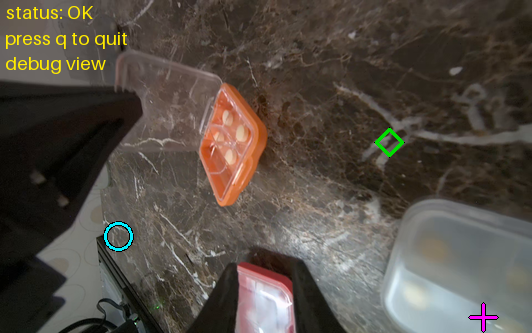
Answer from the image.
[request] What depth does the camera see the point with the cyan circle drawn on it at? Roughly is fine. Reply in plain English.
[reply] Looks like 0.43 m.
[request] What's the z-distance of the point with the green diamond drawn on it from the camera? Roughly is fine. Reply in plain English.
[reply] Roughly 0.11 m from the viewpoint.
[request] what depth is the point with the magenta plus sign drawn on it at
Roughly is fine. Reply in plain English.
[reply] The camera is 0.08 m from the point with the magenta plus sign drawn on it.
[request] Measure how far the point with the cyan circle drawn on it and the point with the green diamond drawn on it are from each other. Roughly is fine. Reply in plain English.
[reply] Around 0.55 m.
